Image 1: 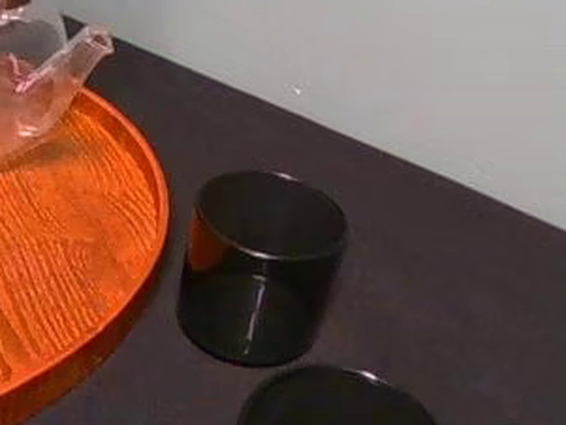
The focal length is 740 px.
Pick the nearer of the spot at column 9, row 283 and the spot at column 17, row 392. Looks like the spot at column 17, row 392.
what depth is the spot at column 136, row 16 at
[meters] Maybe 0.58 m.
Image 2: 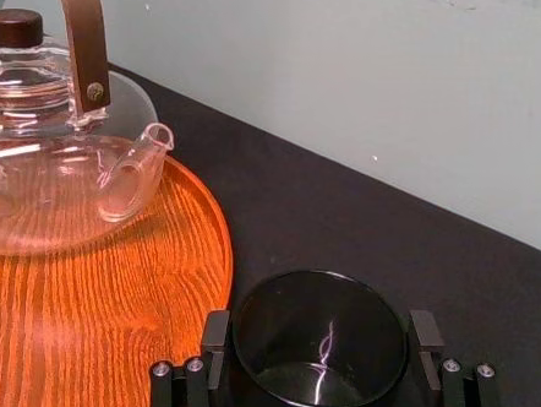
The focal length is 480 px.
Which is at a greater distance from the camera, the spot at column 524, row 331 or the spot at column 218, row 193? The spot at column 218, row 193 is the more distant one.
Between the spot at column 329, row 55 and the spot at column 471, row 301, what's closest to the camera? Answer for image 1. The spot at column 471, row 301 sits closer.
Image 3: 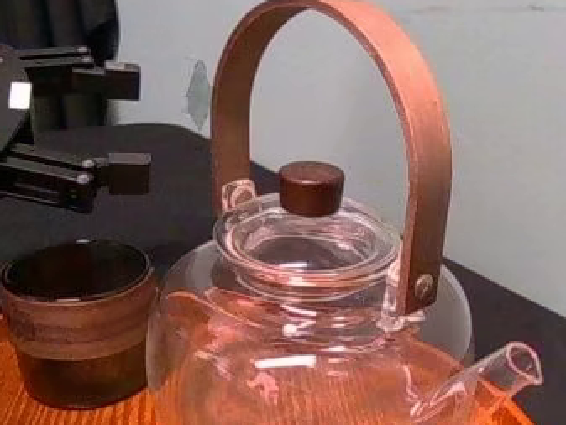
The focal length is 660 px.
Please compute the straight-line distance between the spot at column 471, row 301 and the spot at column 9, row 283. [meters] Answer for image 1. My estimate is 0.23 m.
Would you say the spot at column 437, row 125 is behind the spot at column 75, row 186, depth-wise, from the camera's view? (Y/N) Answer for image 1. Y
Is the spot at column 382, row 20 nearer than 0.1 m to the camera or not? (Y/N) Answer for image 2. N
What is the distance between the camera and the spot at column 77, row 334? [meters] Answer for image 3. The spot at column 77, row 334 sits about 0.31 m away.
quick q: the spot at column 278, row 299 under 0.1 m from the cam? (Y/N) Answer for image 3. N
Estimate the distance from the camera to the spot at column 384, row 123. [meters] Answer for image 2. 0.38 m, roughly.
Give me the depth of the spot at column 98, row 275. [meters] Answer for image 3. The depth is 0.36 m.
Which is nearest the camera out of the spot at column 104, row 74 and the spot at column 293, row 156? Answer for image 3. The spot at column 104, row 74 is closer.
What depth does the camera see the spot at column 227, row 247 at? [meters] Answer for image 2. Close to 0.29 m.
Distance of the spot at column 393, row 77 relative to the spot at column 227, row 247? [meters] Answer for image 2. ~0.18 m
